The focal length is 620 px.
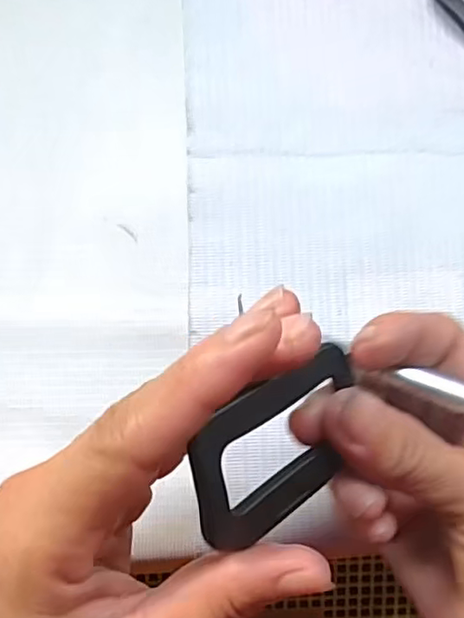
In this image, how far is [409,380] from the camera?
18.5 centimetres

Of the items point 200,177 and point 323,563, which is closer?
point 323,563

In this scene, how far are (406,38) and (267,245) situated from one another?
0.356 ft

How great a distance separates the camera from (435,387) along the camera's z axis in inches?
7.14

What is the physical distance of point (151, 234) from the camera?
0.259 m

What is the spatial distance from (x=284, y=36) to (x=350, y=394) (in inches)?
7.22

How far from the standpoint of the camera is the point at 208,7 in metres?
0.283

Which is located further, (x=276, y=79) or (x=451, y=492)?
(x=276, y=79)

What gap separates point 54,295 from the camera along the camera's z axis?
0.818 feet

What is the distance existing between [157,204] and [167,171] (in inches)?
0.57

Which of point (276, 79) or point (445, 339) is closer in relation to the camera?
point (445, 339)

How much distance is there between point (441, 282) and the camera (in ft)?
0.855

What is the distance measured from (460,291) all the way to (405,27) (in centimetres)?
11.6

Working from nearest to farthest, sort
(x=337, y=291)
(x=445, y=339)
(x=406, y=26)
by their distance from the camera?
(x=445, y=339) < (x=337, y=291) < (x=406, y=26)

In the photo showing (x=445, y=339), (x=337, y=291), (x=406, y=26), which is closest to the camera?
(x=445, y=339)

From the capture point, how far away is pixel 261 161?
0.882 ft

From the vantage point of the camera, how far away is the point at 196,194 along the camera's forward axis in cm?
26.4

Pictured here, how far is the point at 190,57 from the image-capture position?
278mm

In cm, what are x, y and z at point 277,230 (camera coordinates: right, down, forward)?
(1.9, -3.1, 26.2)

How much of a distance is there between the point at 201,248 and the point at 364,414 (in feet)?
0.396

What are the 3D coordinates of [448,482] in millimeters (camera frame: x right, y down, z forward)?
(58, 47, 162)

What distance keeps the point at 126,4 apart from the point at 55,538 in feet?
0.762

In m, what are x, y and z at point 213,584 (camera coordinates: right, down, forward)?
(-0.005, 0.068, 0.144)
